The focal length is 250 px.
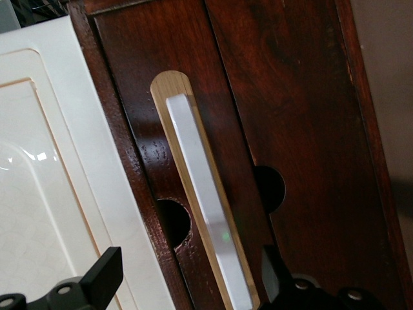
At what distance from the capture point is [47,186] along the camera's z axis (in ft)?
0.601

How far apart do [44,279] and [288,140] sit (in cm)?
21.7

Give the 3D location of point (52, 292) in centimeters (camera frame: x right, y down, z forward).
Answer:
(-6.3, 5.4, 10.1)

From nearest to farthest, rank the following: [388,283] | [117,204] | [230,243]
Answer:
[230,243]
[117,204]
[388,283]

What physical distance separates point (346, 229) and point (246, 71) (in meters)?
0.156

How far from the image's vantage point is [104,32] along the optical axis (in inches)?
6.84

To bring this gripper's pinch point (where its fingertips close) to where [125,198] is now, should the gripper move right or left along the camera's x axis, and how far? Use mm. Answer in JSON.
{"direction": "left", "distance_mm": 51}

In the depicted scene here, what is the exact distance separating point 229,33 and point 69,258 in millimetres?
207

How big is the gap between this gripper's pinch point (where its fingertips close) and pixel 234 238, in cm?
3.5

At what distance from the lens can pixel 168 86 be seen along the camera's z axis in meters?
0.179

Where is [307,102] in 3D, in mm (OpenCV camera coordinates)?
(77, -44, 195)

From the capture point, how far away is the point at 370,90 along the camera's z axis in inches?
7.92

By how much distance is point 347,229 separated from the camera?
21.3 centimetres

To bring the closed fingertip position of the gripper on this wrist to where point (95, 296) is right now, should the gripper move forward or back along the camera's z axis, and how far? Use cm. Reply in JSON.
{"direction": "back", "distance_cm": 4.9}

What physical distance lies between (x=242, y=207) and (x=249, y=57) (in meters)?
0.115

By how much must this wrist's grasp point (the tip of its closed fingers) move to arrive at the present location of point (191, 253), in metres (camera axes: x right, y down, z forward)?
(-0.002, 0.024, 0.037)

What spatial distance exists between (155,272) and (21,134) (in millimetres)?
142

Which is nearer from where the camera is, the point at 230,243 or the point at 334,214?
the point at 230,243

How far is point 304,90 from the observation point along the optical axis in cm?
19.3

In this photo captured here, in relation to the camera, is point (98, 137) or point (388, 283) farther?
point (388, 283)

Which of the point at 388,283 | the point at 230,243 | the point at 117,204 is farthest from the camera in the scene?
the point at 388,283

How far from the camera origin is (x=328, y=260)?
0.702 feet

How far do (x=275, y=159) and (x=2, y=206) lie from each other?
0.206 m

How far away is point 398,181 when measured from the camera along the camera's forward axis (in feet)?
0.669

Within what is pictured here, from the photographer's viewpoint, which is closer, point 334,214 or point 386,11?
point 386,11

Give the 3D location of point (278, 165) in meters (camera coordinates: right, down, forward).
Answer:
(0.055, 0.005, 0.197)

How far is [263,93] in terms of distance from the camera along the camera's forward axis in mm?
189
